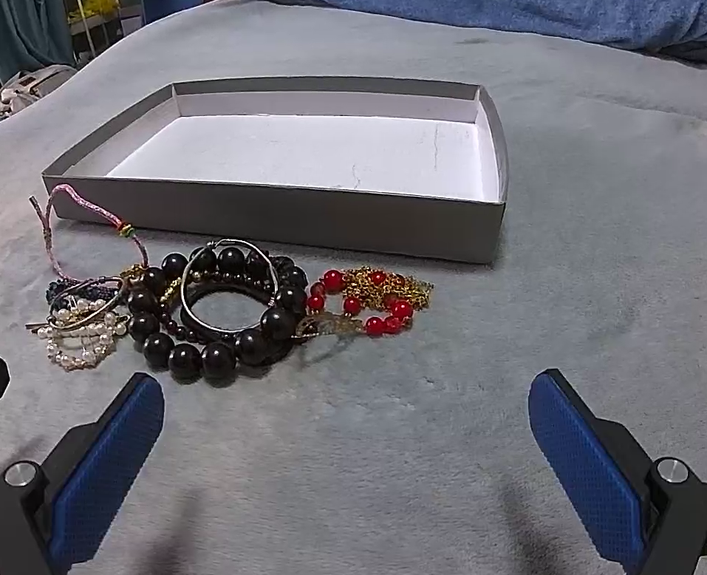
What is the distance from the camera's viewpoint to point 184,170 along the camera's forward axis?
1.029 feet

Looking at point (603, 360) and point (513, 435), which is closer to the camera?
point (513, 435)

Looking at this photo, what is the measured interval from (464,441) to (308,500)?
0.06 metres

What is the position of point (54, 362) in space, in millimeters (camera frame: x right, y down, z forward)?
(-141, 38, 180)

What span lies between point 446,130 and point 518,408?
0.25 m

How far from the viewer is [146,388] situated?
0.10 metres

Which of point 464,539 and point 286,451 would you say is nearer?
point 464,539

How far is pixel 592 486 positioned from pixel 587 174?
288mm

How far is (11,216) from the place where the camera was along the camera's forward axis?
0.29 m

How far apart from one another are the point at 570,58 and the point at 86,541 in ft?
2.50

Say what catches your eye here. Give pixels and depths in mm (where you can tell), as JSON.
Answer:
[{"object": "pink cord bracelet", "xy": [80, 205]}, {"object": "pearl bracelet", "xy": [80, 341]}, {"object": "black bead bracelet", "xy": [213, 338]}, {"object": "shallow grey tray", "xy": [272, 212], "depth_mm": 229}]

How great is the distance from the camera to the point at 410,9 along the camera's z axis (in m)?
0.88

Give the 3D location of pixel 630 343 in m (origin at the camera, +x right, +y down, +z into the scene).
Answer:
(0.129, 0.028, 0.183)

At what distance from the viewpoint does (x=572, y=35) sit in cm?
76.8

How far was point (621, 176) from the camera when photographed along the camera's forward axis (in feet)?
0.99

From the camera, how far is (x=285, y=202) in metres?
0.22

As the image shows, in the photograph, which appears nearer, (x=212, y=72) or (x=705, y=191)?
(x=705, y=191)

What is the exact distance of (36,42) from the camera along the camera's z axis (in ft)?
4.80
